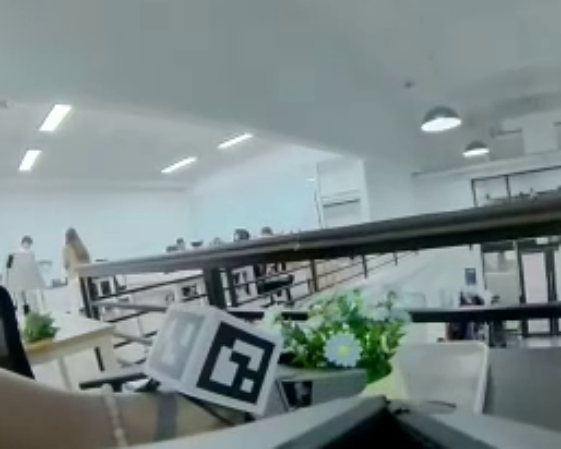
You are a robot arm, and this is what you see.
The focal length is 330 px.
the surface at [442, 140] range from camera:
620 cm
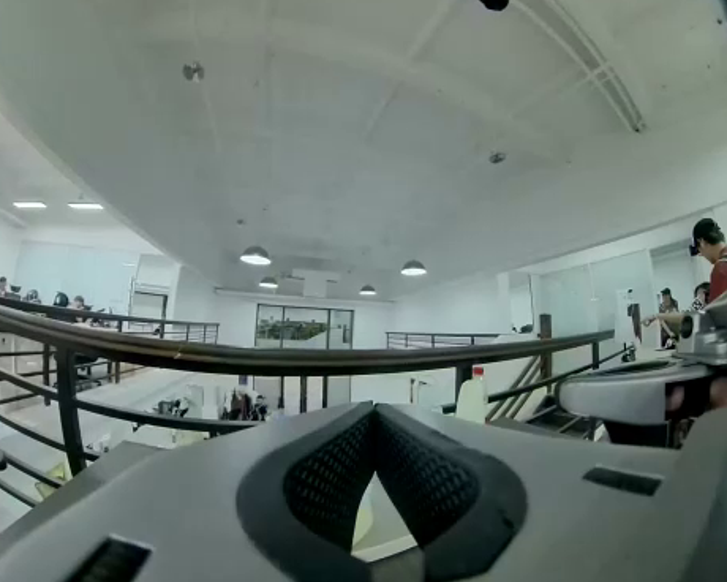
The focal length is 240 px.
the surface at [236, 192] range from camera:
398 cm
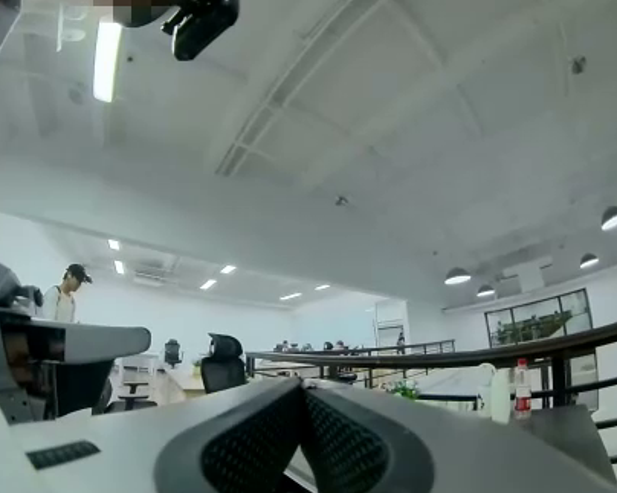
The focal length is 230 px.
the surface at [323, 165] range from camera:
332 cm
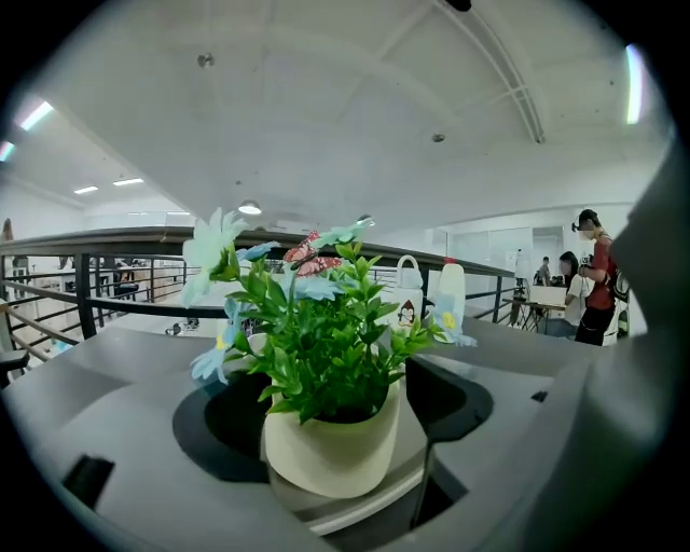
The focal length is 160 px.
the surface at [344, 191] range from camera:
475 cm
